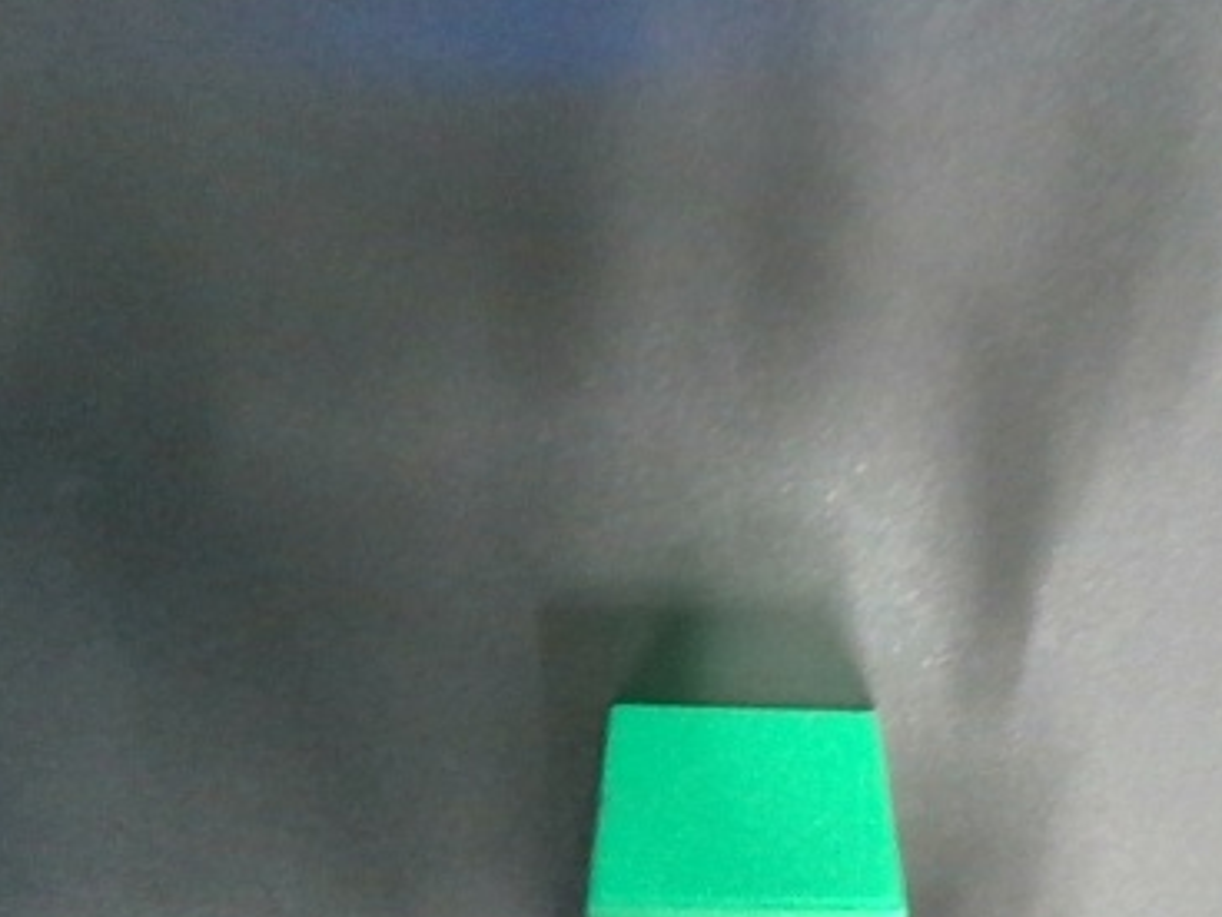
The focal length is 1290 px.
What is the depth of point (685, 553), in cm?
15.2
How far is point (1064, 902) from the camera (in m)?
0.191
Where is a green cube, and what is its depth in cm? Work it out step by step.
Position in the image: (745, 888)
Edges: (589, 902), (904, 902)
Span in pixels = 904 - 589 = 315 px
True span: about 3.3 cm
Depth = focal length * true span / span in pixels = 1290 * 3.3 / 315 = 13.5 cm
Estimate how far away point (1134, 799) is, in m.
0.179
